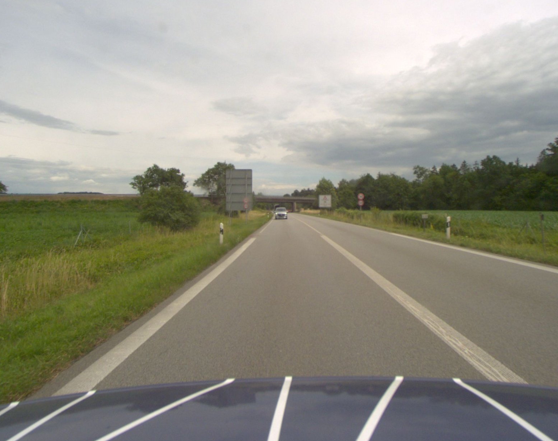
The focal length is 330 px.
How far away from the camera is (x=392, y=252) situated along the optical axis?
11.6m

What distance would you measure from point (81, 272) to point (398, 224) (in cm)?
2708

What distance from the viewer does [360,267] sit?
893 centimetres

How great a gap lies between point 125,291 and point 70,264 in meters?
5.33

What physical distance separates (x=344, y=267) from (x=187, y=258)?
208 inches

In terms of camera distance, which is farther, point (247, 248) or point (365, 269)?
point (247, 248)

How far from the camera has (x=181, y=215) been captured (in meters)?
25.2

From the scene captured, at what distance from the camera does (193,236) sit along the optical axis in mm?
22262

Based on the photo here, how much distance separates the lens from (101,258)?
12.8 metres

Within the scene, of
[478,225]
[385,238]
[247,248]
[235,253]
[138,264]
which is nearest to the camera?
[138,264]

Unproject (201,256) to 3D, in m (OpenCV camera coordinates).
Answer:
(-2.50, 1.16, 10.81)

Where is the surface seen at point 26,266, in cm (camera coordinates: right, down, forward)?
(-790, 141, 1057)

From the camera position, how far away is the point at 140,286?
6819mm

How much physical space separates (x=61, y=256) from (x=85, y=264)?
176 cm

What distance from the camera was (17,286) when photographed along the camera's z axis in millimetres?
7410

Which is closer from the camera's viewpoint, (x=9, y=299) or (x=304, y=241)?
(x=9, y=299)

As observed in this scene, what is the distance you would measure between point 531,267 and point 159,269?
10070 mm

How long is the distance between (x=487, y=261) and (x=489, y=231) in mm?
12887

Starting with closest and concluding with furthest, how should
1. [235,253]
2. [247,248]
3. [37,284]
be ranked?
[37,284], [235,253], [247,248]

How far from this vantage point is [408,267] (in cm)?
874

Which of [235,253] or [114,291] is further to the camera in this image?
[235,253]

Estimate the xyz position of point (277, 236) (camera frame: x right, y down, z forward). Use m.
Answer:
(-0.03, 0.90, 19.01)

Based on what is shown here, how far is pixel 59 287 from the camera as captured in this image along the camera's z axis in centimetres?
845
